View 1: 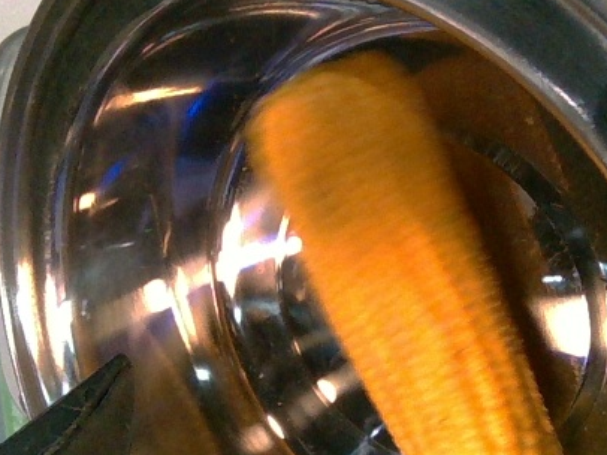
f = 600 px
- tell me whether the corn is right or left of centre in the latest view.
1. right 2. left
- 1
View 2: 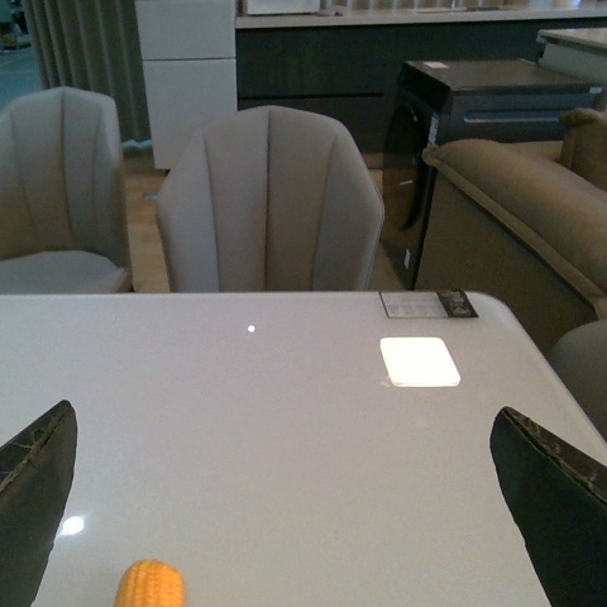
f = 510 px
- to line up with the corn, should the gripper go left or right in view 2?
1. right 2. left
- 2
